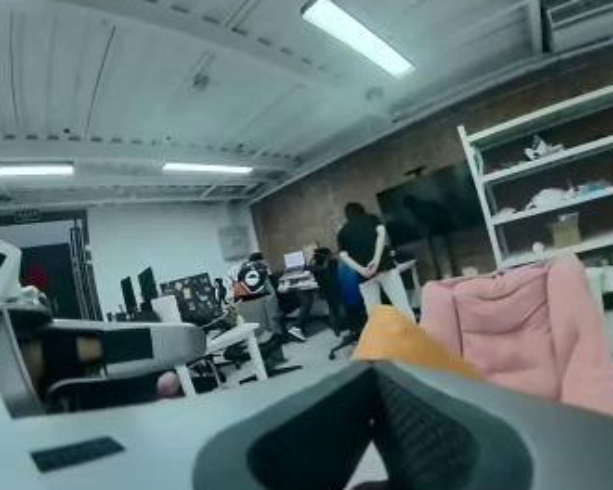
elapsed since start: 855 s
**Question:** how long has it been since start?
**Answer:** It has been 855 s since start.

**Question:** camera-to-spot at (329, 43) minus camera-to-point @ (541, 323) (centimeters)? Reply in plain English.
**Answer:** 139 cm, approximately.

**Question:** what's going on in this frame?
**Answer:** A tilted view of an office or workshop where one person stands with hands behind their back near others at desks, with a pink padded chair and white shelving on the right.

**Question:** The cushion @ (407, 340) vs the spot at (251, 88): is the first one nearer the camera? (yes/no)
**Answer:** Yes

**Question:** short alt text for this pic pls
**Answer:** Tilted view of a shared workspace

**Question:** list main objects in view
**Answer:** people, pink chair, shelves, desks, monitors, wall screen, ceiling lights

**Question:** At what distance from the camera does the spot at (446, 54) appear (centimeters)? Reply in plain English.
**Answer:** That's 238 cm.

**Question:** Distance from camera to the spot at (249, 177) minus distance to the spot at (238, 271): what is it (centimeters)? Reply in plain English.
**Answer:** Looks like 225 cm.

